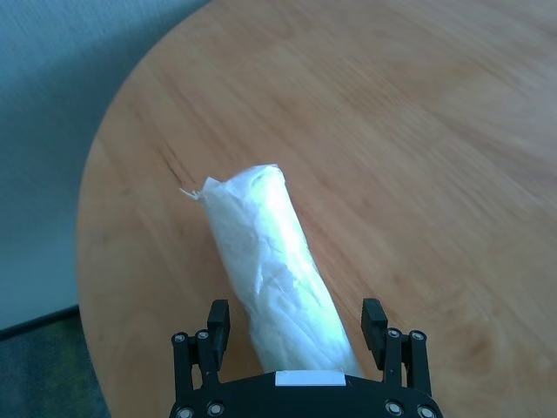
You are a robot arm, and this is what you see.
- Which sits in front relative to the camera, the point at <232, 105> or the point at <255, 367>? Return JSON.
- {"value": "point at <255, 367>"}
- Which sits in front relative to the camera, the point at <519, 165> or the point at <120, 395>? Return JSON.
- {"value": "point at <120, 395>"}
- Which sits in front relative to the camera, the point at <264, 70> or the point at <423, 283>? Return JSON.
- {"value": "point at <423, 283>"}
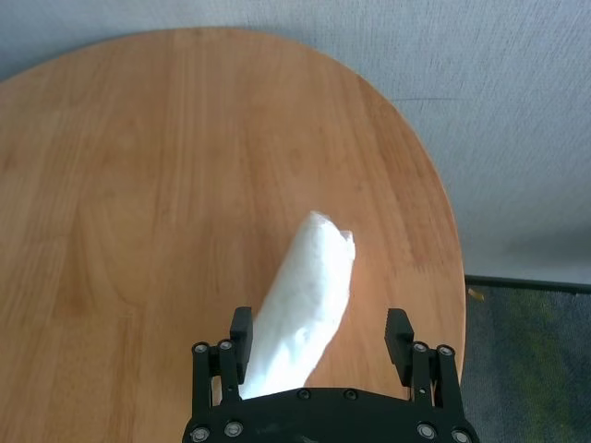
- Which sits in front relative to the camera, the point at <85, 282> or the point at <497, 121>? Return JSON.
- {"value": "point at <85, 282>"}
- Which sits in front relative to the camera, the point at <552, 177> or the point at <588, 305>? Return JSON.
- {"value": "point at <552, 177>"}
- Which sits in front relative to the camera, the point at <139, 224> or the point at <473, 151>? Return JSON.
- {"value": "point at <139, 224>"}
